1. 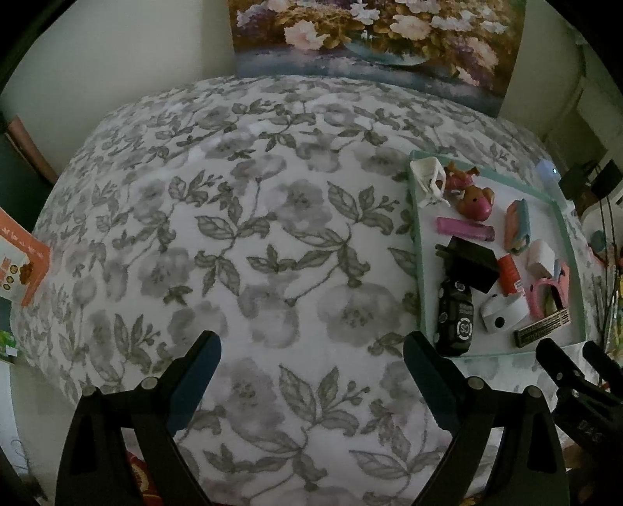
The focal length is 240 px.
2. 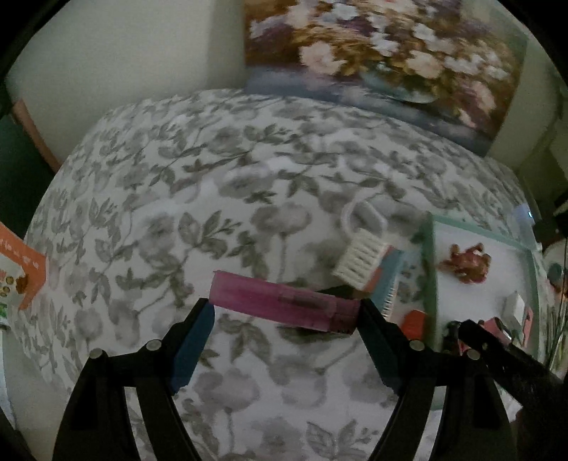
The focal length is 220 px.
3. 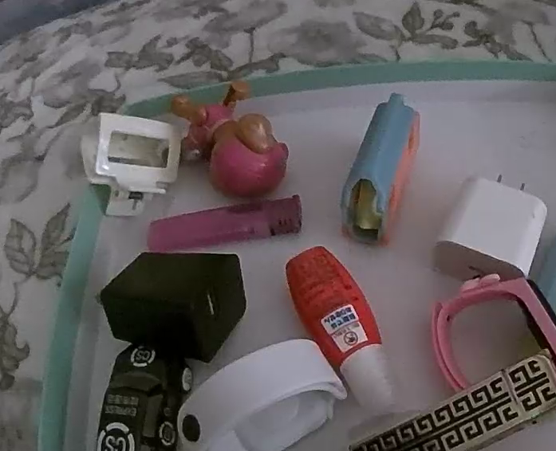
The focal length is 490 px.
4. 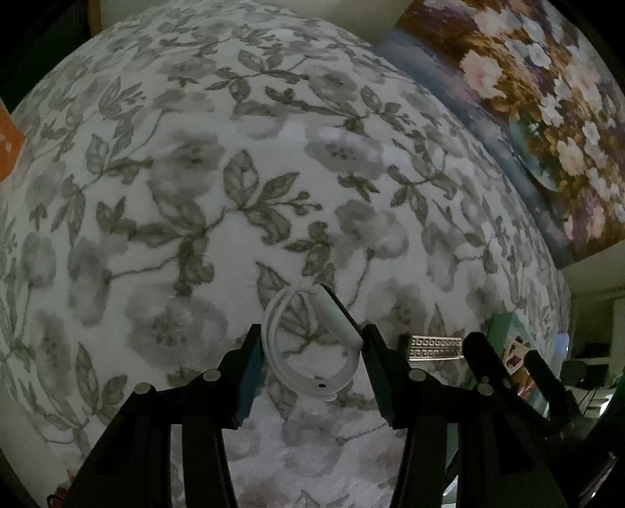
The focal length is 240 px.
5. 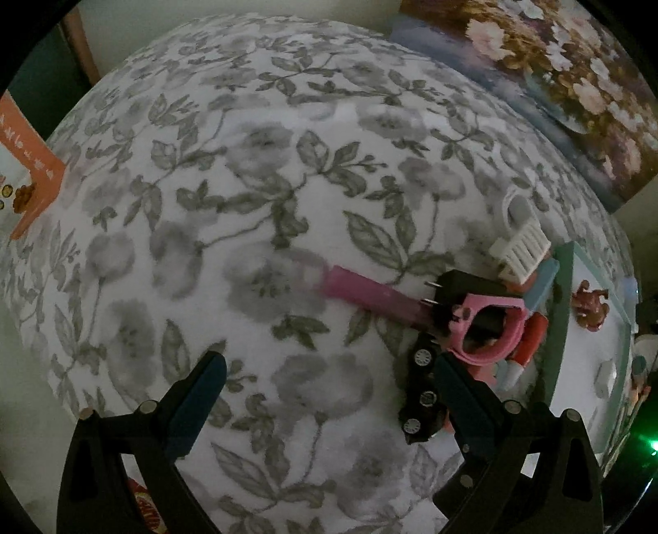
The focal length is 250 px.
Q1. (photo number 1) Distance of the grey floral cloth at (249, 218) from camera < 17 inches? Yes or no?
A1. Yes

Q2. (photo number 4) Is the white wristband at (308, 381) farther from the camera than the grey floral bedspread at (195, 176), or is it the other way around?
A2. The grey floral bedspread.

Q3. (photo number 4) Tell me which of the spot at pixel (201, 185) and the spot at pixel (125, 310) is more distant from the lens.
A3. Looks like the spot at pixel (201, 185).

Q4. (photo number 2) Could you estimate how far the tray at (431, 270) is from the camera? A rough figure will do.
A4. 8 inches.

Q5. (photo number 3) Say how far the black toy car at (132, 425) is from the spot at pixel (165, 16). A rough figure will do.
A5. Straight line: 15 inches.

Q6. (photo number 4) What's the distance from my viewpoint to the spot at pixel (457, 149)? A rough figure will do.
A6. The spot at pixel (457, 149) sits about 10 inches away.

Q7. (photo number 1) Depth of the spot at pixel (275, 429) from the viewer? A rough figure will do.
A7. 7 inches, roughly.

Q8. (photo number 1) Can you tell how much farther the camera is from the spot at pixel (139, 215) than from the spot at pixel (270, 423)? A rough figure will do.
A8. Estimated 3 inches.

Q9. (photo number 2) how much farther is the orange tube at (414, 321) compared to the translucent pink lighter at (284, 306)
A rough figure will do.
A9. Around 3 inches, I think.

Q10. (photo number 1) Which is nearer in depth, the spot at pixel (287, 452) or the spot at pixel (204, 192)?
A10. The spot at pixel (287, 452) is closer.

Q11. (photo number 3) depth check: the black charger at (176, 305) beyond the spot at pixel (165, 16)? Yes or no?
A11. No

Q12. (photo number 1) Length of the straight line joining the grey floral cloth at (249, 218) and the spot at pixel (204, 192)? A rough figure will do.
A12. Somewhere around 3 inches.

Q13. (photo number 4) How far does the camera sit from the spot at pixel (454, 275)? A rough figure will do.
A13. Maybe 8 inches.

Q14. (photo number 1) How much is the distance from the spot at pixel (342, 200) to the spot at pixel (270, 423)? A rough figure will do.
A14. Around 9 inches, point to point.

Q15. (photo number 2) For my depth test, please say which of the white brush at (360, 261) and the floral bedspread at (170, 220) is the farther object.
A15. The floral bedspread, by depth.

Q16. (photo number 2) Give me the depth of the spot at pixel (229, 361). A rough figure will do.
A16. It's roughly 7 inches from the lens.

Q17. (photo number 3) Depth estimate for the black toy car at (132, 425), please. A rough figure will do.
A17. The black toy car at (132, 425) sits about 7 inches away.

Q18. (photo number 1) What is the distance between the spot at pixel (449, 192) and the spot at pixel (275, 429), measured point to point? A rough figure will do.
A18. 12 inches

